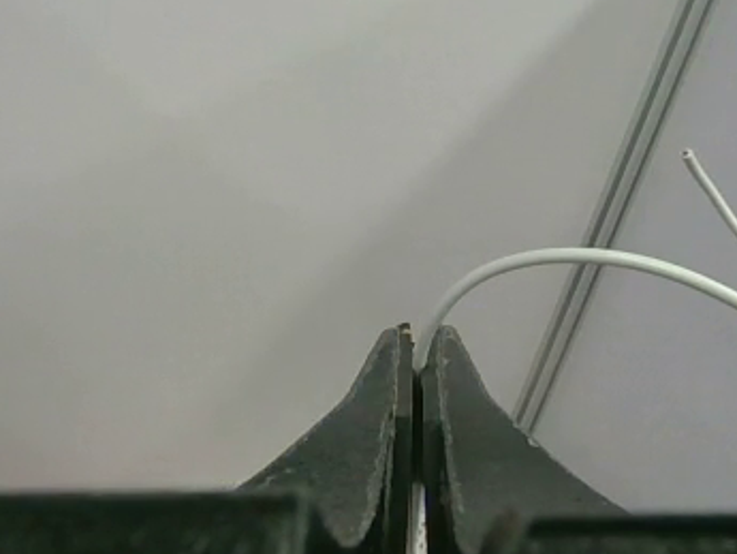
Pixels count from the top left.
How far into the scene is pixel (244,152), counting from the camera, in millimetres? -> 741 millimetres.
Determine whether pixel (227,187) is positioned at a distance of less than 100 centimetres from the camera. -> Yes.
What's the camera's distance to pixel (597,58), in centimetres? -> 90.6 centimetres.
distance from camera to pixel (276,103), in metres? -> 0.732 metres.
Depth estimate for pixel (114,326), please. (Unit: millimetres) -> 762 millimetres.
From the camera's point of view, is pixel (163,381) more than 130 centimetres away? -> No.
